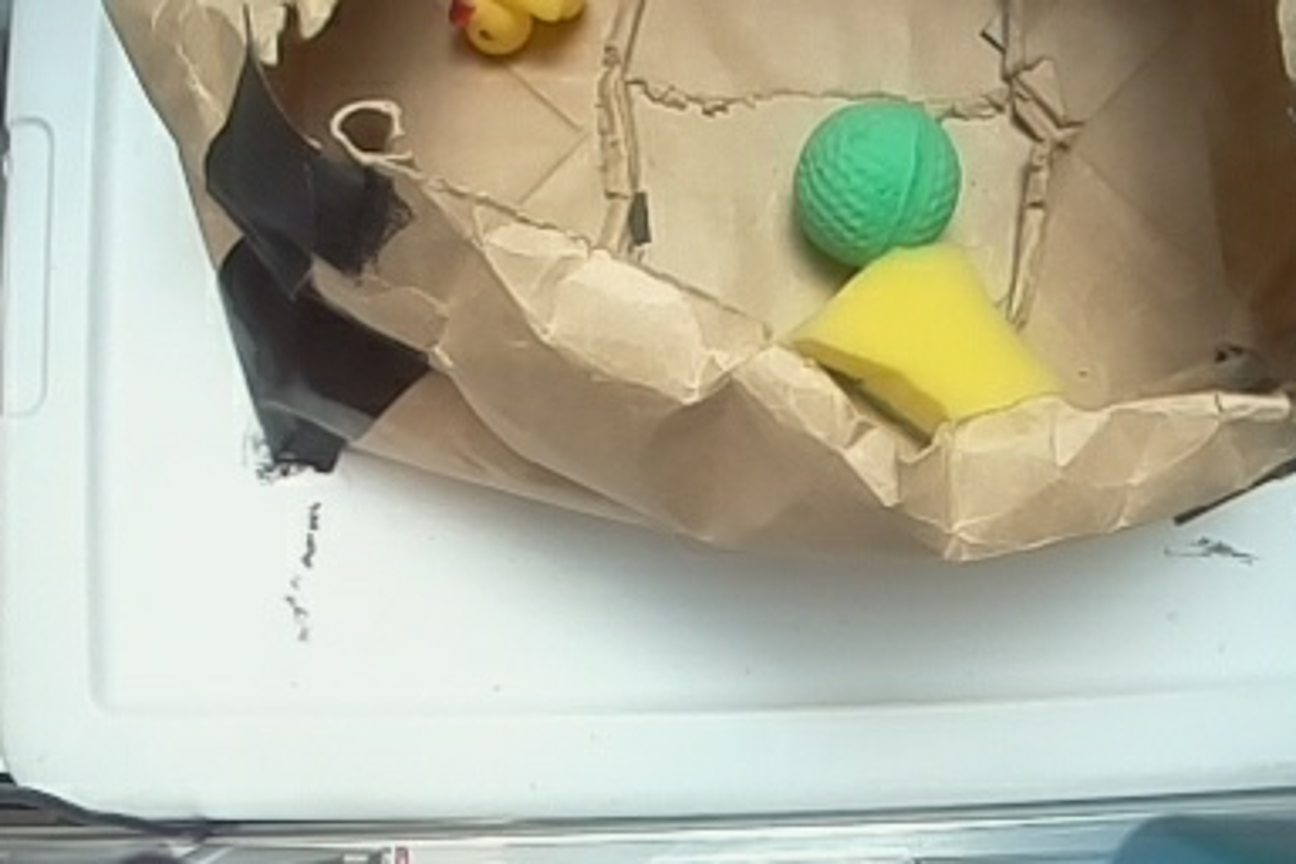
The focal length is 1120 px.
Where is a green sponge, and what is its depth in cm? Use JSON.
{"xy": [879, 177], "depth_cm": 26.5}
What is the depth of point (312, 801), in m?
0.275
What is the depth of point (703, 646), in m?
0.276
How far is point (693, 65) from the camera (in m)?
0.299
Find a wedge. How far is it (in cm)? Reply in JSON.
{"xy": [929, 342], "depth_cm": 26.2}
